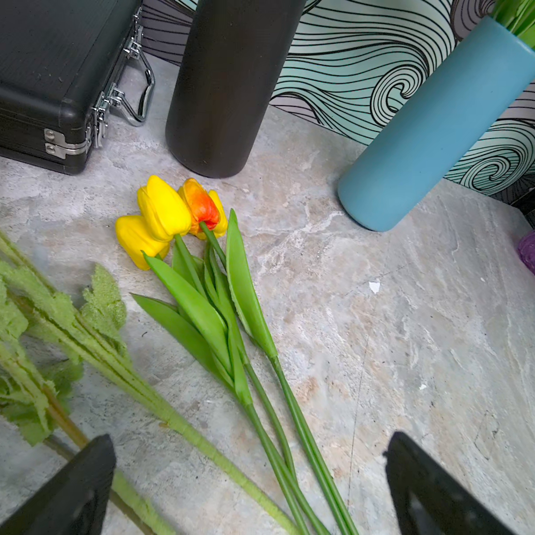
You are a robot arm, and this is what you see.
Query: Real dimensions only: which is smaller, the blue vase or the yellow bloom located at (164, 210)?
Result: the yellow bloom
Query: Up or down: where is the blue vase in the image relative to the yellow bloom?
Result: up
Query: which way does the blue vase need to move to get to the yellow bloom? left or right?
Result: left
